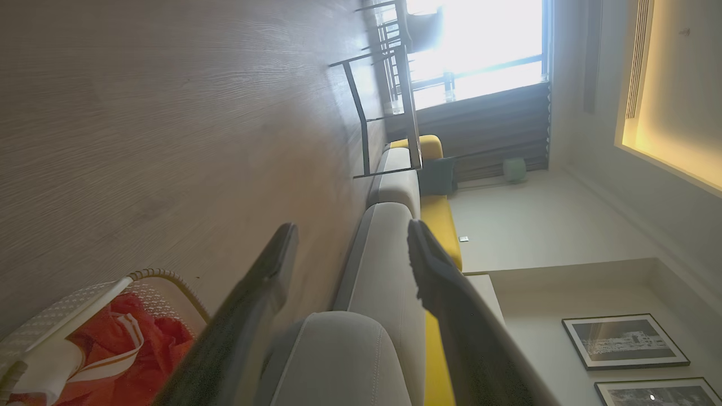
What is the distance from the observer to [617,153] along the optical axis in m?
2.92

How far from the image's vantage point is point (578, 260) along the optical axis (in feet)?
8.23

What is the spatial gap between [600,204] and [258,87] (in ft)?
12.73

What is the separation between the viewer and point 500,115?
358.4cm

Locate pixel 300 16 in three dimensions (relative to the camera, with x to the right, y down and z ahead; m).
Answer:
(-0.287, -0.869, 1.332)

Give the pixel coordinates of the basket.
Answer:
[62,307]

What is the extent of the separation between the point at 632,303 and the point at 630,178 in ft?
4.27

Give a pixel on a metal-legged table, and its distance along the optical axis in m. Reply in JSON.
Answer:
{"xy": [390, 101], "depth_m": 3.333}

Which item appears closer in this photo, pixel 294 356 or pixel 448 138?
pixel 294 356

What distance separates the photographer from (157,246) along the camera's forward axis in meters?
0.51

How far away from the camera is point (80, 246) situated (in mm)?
391

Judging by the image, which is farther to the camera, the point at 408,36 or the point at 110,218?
the point at 408,36

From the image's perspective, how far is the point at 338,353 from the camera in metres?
0.66

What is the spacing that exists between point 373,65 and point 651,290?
3.58 metres

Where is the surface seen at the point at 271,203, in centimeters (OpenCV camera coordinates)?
(-28.3, 3.3, 89.1)

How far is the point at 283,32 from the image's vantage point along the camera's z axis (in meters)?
1.13

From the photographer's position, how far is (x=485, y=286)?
2540mm

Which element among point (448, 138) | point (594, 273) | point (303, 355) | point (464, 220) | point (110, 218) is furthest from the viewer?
point (448, 138)

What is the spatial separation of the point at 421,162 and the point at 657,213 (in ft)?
8.87
